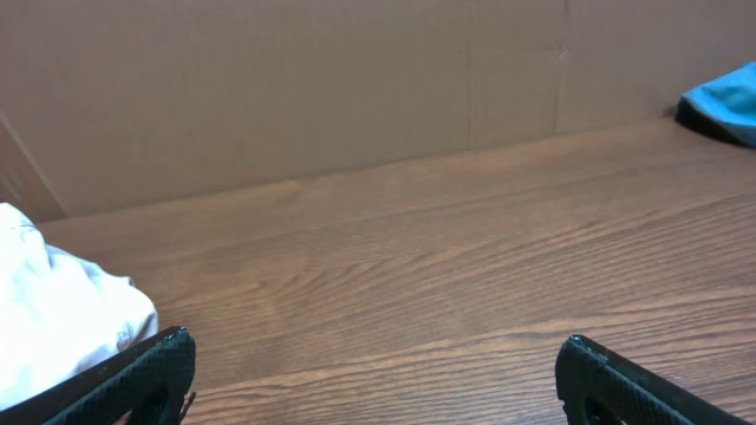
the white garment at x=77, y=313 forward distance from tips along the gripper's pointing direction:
13.0 cm.
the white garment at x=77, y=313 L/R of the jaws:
Left.
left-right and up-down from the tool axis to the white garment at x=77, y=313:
Left 20.4 cm; down 10.2 cm.
